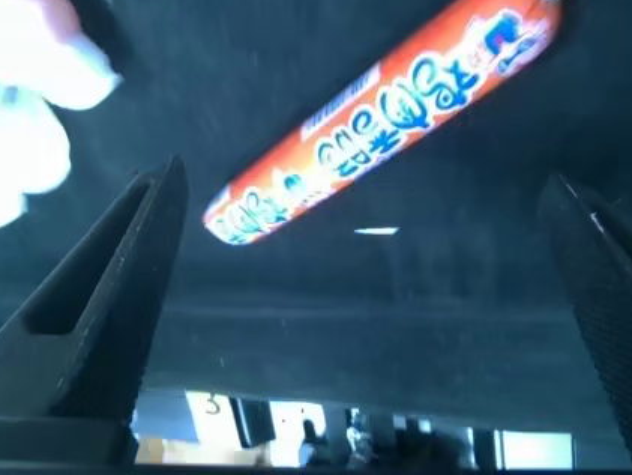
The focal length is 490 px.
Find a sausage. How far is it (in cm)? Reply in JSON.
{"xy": [488, 33], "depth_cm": 13.3}
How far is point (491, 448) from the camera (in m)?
0.36
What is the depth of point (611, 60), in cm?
14.8
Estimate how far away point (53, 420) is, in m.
0.07
